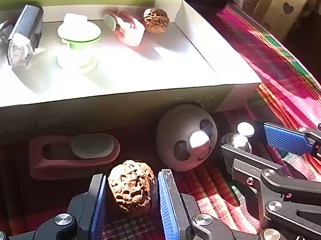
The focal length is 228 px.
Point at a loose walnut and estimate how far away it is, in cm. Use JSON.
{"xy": [131, 187], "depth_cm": 10.7}
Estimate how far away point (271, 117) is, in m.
0.20
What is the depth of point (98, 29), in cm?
16.8
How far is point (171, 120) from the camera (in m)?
0.14
